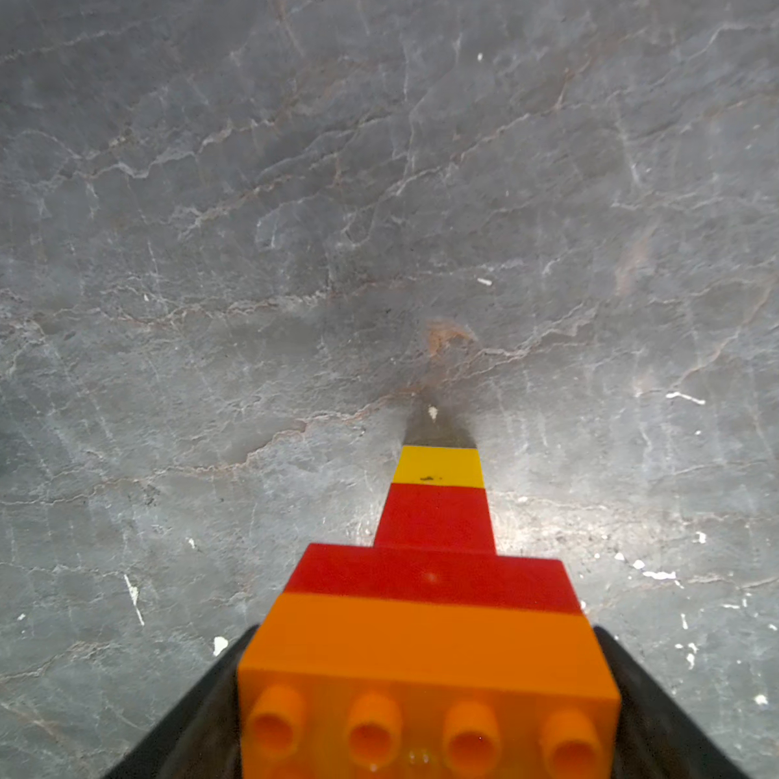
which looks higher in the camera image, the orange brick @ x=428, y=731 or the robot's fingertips the robot's fingertips
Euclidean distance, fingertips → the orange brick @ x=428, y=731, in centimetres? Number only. 2.5
